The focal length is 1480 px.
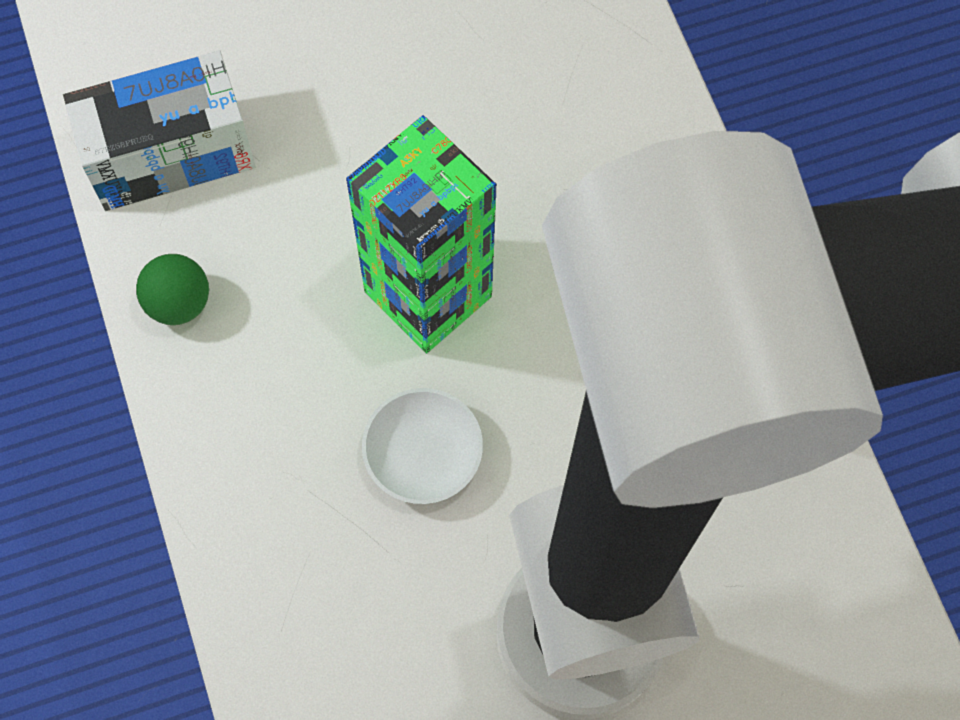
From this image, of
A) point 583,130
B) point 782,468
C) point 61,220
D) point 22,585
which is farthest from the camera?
point 61,220

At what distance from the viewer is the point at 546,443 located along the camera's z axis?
113.0cm

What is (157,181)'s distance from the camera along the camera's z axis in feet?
3.867

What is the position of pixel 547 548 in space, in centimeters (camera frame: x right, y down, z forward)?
(3.9, 11.0, 86.7)

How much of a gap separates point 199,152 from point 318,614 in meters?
0.371

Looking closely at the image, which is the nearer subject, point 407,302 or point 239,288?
point 407,302

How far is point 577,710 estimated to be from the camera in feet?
3.371

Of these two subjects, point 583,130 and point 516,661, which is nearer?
point 516,661

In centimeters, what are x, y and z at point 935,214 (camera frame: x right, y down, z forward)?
(16.6, -5.3, 54.1)

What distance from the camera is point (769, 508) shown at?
111.4 cm

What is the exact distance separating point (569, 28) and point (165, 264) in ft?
1.320

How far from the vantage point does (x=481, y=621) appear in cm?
108.2

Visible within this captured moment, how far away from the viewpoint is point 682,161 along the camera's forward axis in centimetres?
48.5

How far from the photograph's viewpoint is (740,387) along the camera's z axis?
1.500ft

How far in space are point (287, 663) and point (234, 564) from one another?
0.084m

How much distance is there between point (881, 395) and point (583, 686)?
0.917 m

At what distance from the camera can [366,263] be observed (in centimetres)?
110.5
